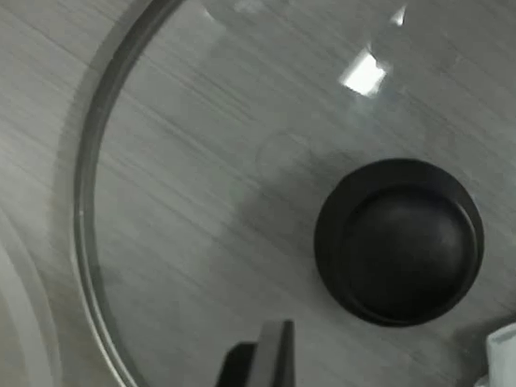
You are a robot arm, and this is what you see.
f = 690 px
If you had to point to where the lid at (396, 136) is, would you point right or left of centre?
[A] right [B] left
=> [A] right
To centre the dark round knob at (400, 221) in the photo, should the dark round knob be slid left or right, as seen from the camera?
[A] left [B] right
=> [A] left
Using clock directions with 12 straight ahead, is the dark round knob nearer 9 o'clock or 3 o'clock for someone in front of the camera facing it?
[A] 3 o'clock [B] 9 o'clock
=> [B] 9 o'clock
